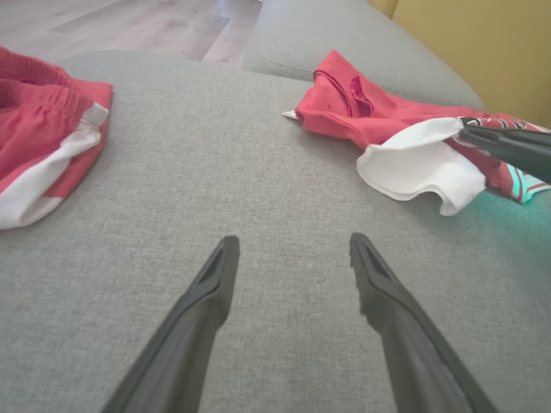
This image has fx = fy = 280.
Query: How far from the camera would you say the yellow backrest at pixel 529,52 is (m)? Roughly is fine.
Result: The depth is 0.57 meters.
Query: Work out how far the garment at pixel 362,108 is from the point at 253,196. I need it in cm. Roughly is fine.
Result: Around 16 centimeters, point to point.
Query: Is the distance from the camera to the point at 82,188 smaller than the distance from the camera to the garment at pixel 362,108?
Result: Yep.
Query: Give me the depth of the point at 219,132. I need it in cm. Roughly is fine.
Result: It's 25 centimeters away.
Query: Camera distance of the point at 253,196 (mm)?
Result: About 197 millimeters.
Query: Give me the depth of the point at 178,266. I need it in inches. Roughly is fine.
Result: Roughly 6 inches from the viewpoint.
